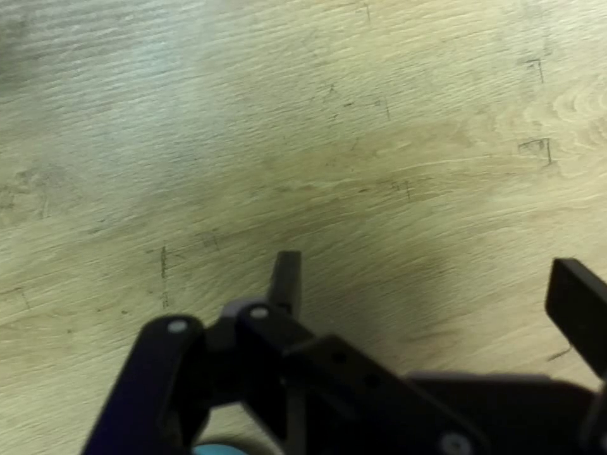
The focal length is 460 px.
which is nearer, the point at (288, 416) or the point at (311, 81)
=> point at (288, 416)
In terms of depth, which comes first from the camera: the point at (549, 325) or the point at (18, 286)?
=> point at (18, 286)
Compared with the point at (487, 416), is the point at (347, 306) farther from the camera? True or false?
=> True
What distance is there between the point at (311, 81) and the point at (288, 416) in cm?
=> 25.1
